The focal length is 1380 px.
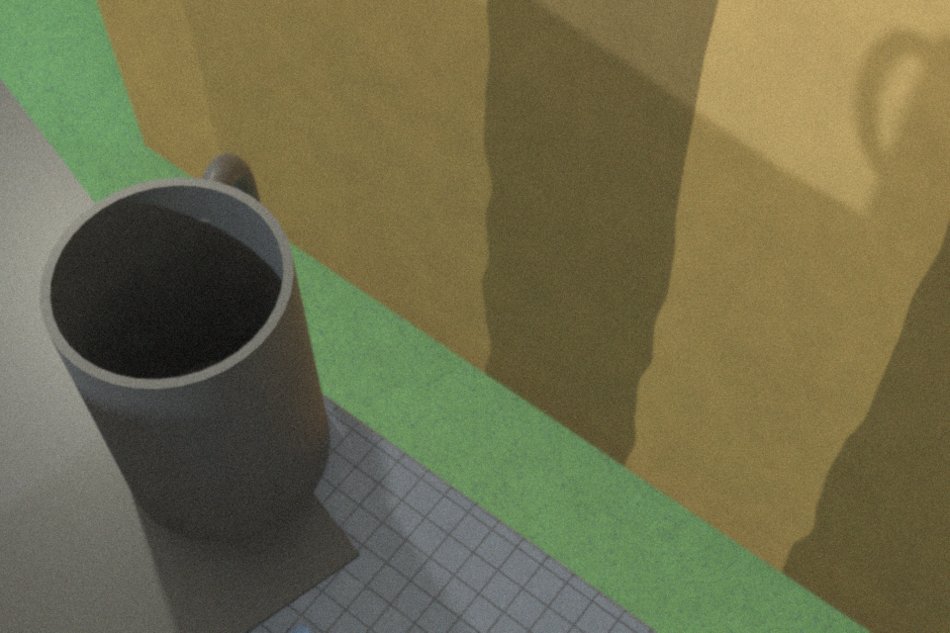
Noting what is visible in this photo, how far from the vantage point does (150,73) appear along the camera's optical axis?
4.284 ft

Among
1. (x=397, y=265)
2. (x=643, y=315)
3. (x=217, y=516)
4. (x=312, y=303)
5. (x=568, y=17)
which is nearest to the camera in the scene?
(x=217, y=516)

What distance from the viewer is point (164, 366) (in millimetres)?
500

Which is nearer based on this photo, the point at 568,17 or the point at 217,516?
the point at 217,516

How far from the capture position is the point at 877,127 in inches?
29.09

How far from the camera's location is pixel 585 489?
1.235 meters

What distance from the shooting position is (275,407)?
42.4 cm

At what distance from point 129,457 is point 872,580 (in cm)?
80.3

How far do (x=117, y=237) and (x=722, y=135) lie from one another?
48.0cm

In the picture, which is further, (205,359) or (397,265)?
(397,265)

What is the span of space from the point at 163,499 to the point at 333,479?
0.065 m

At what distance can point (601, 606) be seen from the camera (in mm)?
467

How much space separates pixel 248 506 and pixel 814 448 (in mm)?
641

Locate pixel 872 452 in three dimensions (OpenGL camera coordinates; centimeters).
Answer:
(27.7, -9.5, -96.6)

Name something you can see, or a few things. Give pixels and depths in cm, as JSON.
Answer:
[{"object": "mug", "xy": [184, 315], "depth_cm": 48.2}]

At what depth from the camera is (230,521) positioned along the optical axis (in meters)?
0.466

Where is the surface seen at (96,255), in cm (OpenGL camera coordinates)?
(-11.8, 1.9, -43.0)

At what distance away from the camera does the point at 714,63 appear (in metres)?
0.786
